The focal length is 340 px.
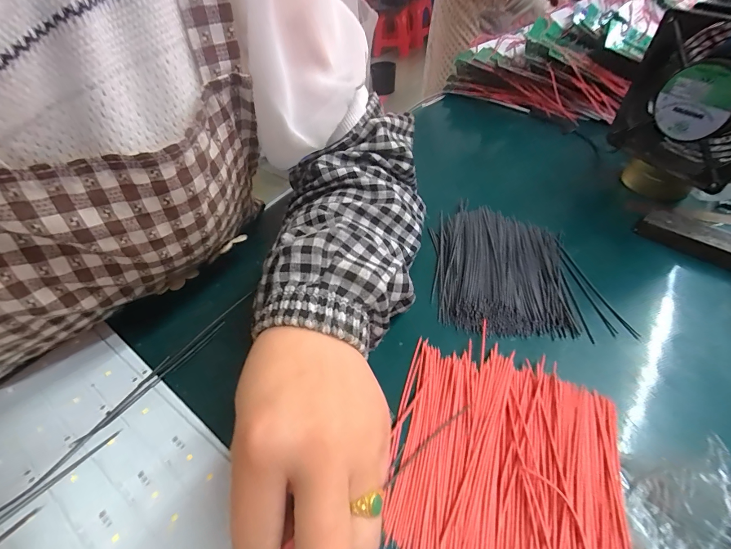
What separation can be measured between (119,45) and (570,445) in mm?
302

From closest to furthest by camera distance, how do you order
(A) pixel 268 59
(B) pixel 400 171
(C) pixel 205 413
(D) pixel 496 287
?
(A) pixel 268 59 → (C) pixel 205 413 → (D) pixel 496 287 → (B) pixel 400 171

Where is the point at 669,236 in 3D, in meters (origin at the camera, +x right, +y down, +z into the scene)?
(0.266, -0.033, 0.298)

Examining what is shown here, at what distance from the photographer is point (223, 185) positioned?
8.71 inches

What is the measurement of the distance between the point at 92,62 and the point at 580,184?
473 millimetres

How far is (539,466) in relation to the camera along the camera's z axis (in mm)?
180

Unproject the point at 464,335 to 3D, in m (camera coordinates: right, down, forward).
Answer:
(0.074, 0.046, 0.255)

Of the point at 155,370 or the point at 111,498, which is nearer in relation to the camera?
the point at 111,498

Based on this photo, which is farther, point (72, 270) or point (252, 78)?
point (252, 78)

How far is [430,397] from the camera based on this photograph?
0.22 metres

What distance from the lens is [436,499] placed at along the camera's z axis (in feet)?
0.59

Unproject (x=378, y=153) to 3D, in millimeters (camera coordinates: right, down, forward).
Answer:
(11, -99, 279)

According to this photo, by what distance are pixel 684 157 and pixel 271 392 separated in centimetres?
42.5

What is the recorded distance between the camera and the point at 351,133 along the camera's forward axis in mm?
283

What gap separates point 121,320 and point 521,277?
1.082 ft

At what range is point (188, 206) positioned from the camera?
19.6 centimetres

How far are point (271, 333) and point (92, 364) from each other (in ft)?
0.56

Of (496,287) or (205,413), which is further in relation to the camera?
(496,287)

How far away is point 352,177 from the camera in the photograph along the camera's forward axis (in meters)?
0.26

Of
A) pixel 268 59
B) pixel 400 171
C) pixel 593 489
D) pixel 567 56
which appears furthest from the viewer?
pixel 567 56

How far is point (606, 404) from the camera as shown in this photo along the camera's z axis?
205mm

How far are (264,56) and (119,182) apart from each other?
108mm

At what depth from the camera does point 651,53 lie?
0.32 meters
